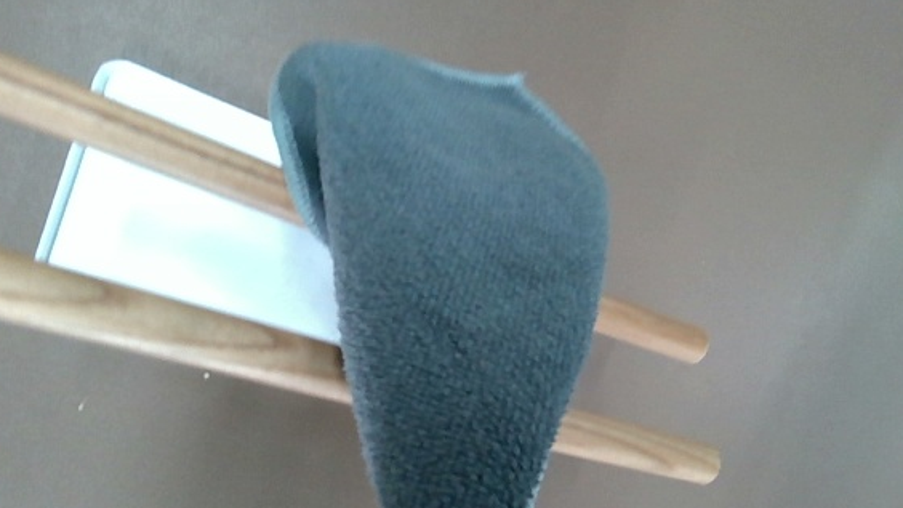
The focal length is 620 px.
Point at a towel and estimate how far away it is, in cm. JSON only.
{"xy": [458, 330], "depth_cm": 12.0}
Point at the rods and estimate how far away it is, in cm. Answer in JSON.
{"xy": [122, 314], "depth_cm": 13.9}
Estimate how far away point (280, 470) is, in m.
0.289
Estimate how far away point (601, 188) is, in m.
0.157
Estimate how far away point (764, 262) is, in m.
0.375
